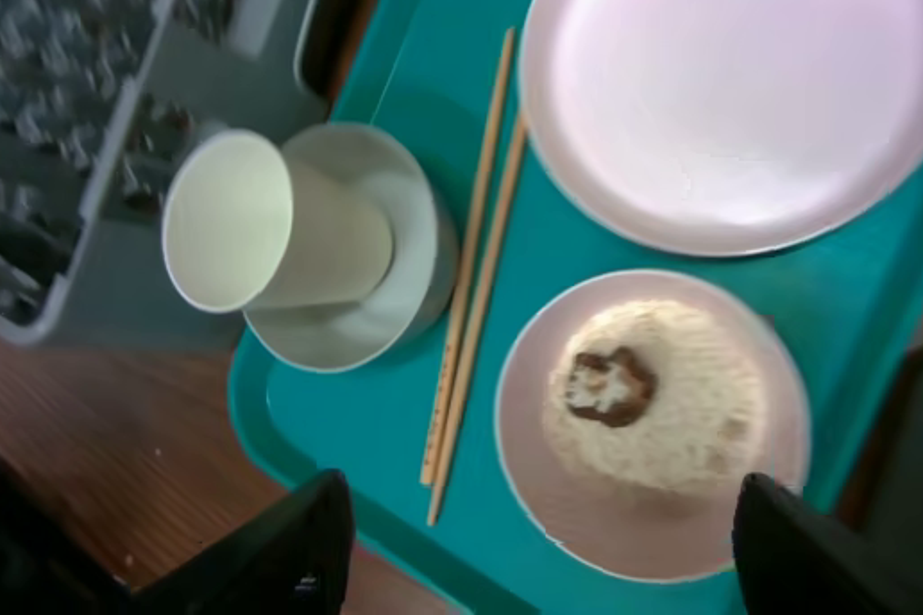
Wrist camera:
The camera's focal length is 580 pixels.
[INFO] the brown food scrap lateral side: right
[INFO] fingertip plane to the brown food scrap: 13.3 cm
